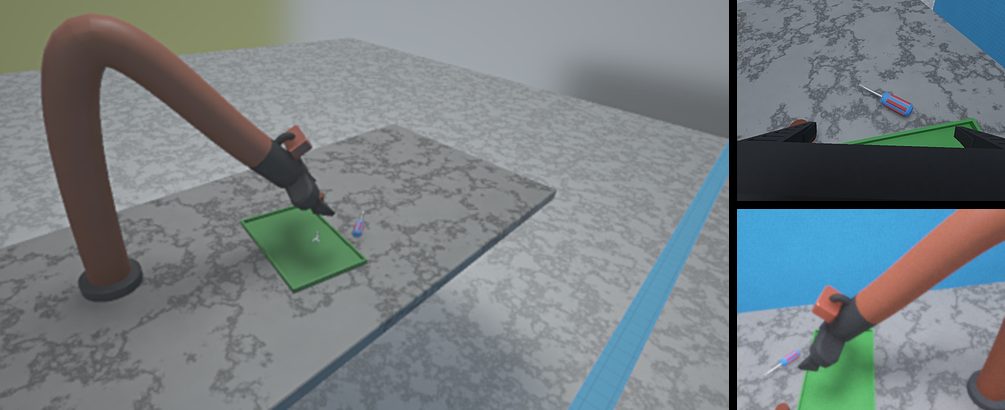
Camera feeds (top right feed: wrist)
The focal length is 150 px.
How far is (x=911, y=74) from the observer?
25.8 centimetres

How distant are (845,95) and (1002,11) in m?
0.56

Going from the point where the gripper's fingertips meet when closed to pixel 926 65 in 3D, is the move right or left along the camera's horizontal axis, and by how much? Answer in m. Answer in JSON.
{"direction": "right", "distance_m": 0.087}

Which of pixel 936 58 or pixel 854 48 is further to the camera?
pixel 854 48

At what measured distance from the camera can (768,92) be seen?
0.853 ft

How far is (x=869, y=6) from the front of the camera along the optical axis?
400 millimetres

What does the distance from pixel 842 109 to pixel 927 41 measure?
0.709 feet

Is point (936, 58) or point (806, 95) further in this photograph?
point (936, 58)

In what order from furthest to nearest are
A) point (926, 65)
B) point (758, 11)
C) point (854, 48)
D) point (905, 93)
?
point (758, 11) → point (854, 48) → point (926, 65) → point (905, 93)

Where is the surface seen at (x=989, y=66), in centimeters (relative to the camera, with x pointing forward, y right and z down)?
(25.4, 19.8, -5.7)

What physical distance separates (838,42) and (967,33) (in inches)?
21.84

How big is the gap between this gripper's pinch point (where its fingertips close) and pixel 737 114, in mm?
256

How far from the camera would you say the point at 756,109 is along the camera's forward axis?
0.797ft

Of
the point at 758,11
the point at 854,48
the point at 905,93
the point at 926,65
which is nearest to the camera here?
the point at 905,93

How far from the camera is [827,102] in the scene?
0.24 m

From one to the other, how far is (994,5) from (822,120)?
625mm

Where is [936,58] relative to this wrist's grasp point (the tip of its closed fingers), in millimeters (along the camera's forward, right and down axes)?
(159, 107, -97)

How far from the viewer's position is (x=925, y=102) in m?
0.23

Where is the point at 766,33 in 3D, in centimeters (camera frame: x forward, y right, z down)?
(36.7, -25.4, -16.3)

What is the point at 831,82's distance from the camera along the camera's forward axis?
262mm

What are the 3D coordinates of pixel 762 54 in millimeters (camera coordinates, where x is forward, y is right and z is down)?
(322, -232, -99)

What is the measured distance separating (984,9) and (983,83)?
1.459ft

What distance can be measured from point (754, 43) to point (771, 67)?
0.357 feet

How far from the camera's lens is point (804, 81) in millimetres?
268

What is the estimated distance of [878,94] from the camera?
0.738ft
